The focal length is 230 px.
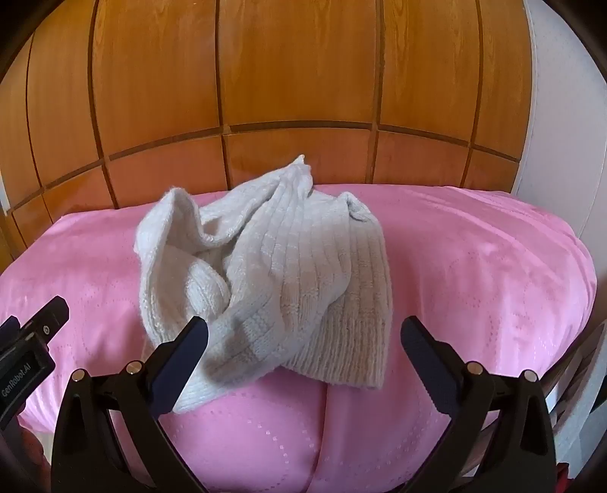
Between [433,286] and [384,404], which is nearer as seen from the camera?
[384,404]

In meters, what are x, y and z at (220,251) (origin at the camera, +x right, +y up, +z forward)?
(-0.090, 0.001, 0.252)

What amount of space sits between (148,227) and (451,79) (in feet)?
2.49

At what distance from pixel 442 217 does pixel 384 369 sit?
0.39 meters

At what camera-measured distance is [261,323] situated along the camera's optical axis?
0.14 m

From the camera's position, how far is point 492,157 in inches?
22.64

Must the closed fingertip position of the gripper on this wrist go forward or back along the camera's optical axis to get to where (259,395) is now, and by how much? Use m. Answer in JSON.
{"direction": "forward", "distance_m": 0.031}

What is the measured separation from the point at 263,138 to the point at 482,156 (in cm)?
71.8

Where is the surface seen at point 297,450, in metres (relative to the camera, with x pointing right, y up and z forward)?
(-0.003, -0.148, 0.128)

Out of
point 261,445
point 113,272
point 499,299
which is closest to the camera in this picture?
point 261,445

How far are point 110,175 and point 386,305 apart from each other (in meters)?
0.72

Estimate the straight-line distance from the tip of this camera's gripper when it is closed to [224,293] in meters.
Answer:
0.08

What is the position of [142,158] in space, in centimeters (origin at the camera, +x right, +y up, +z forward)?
(-41.2, 24.5, 46.9)

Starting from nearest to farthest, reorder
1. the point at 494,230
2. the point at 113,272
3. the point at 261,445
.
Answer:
the point at 261,445 → the point at 113,272 → the point at 494,230

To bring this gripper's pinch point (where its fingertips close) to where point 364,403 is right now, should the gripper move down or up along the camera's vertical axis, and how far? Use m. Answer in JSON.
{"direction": "down", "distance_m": 0.084}

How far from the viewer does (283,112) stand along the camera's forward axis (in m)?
0.47

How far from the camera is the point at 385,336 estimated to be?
0.19 metres

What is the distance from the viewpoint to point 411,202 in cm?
50.0

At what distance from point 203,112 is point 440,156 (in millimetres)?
660

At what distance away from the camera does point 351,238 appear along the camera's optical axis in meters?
0.31

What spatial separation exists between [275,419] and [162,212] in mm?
194

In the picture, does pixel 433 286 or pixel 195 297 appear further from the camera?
pixel 433 286

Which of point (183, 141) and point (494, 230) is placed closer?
point (494, 230)

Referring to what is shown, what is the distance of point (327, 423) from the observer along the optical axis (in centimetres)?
14.3

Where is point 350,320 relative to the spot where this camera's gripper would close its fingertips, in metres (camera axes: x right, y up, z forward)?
(0.044, -0.026, 0.074)

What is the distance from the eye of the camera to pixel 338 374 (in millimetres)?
165

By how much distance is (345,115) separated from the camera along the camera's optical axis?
49.2 centimetres
